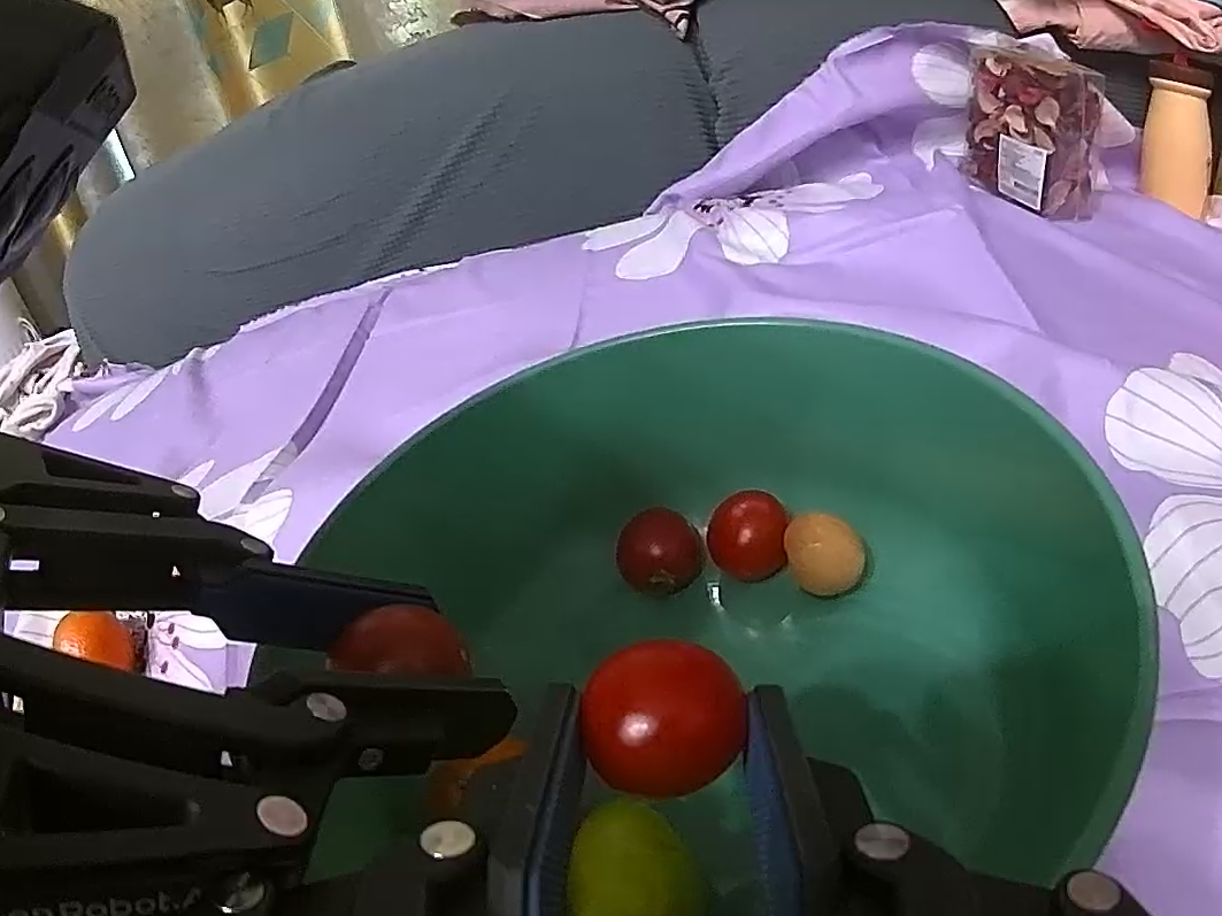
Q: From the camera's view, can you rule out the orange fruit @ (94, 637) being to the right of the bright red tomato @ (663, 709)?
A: yes
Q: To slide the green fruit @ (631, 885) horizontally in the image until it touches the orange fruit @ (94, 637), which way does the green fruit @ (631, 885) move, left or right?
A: left
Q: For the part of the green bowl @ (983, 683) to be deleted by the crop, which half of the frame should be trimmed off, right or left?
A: right
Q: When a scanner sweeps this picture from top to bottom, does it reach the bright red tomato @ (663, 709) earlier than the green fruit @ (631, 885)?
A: yes
